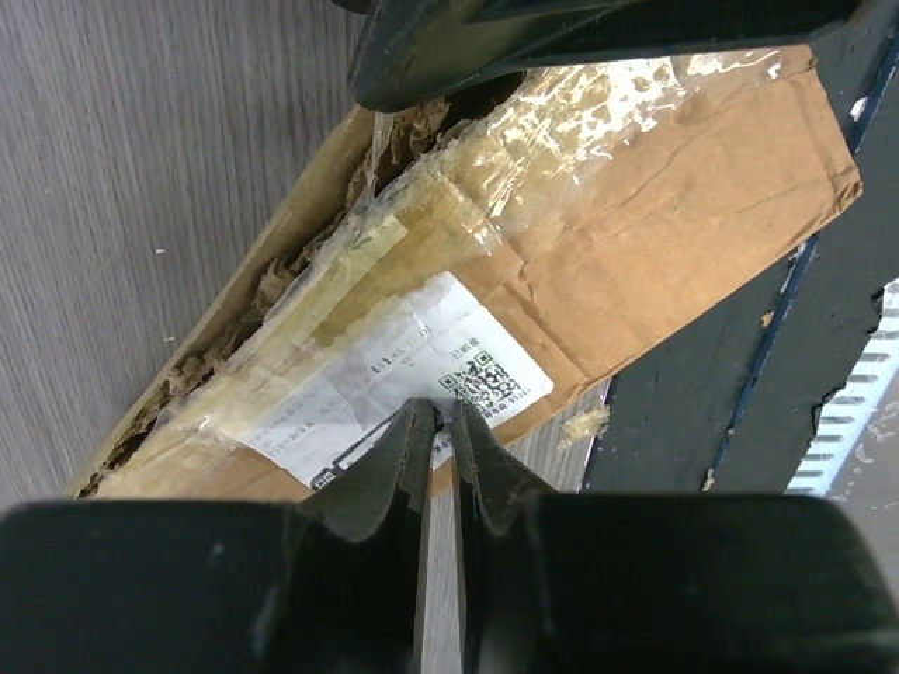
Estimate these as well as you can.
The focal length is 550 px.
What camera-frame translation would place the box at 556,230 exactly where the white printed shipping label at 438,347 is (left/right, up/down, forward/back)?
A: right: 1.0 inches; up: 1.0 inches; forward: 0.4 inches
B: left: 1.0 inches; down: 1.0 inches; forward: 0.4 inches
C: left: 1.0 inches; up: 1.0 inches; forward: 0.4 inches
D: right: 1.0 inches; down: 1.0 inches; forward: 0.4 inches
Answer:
B
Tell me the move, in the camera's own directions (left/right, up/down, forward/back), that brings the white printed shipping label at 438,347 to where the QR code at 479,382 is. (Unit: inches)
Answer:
Right: 0.4 inches; down: 0.3 inches; forward: 0.3 inches.
